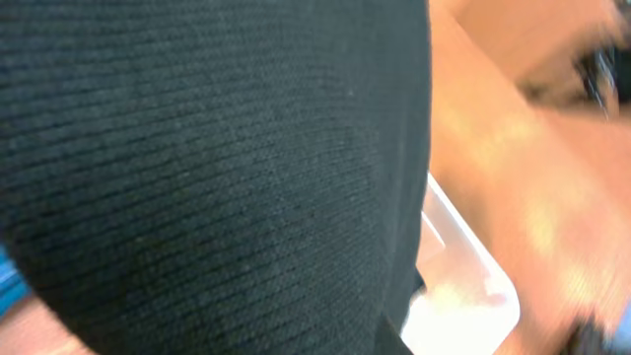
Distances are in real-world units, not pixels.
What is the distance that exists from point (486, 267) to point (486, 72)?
0.693 m

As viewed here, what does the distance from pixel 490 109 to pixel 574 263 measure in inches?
15.20

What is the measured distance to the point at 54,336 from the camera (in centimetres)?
29.3

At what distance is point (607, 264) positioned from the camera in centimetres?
68.6

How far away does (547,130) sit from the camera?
87.0 cm

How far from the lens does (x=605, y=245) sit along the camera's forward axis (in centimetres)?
72.1

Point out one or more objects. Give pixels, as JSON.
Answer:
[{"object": "black cloth", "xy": [197, 168]}]

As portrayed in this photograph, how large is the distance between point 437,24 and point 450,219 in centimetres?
70.0

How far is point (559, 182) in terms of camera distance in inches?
30.20

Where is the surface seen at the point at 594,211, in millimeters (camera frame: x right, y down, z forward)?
(673, 80, 769)

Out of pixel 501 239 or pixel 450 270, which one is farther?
pixel 501 239

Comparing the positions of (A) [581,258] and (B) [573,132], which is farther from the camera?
(B) [573,132]

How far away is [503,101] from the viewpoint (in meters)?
0.846

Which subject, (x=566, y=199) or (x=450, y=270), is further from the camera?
(x=566, y=199)

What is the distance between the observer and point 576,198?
2.508 ft

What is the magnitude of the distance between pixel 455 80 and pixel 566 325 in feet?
1.844

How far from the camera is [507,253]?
0.574m

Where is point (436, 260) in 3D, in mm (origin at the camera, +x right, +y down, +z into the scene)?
(162, 112, 432)
